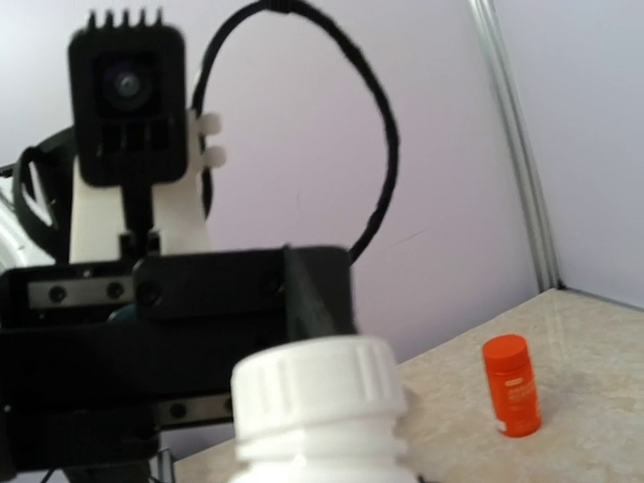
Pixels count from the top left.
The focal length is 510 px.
How far are point [367, 371] and point [164, 187] from each other? Use millimetres. Just the number.
129
Is the gap between the camera and point [53, 125] smaller than 400 millimeters?
No
Identify the one closer to the camera: point [159, 181] or point [591, 128].
point [159, 181]
Point [164, 187] and point [474, 343]: which one is nearer to the camera?
point [164, 187]
Which is more close to camera, point [228, 223] or point [367, 371]?
point [367, 371]
Point [474, 343] is how far from point [228, 223]? Use millimetres. Just the number.
423
